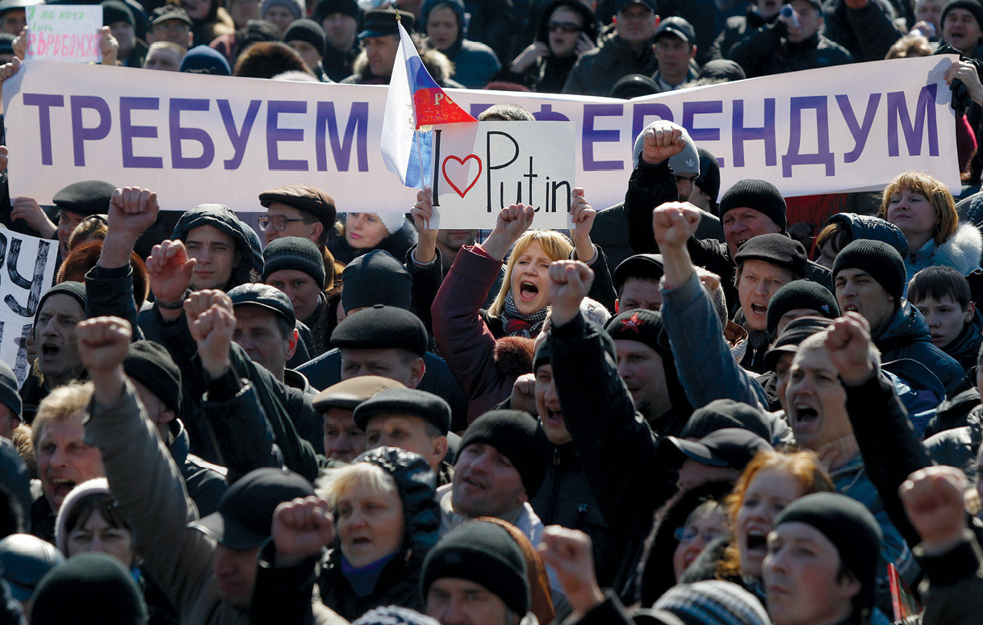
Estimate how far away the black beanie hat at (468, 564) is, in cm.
749.6
